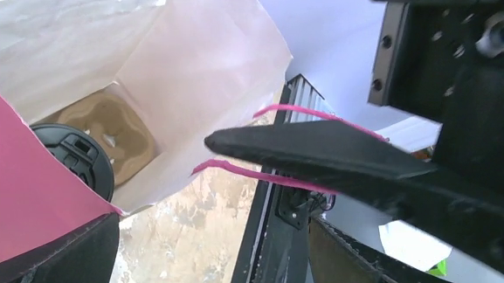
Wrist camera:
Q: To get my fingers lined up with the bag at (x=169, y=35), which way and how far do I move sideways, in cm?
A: 5.0 to the left
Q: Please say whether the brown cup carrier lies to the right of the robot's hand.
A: No
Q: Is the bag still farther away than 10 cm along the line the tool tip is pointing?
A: Yes
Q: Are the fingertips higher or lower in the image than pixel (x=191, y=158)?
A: Lower
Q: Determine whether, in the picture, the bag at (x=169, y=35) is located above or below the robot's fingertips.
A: Above
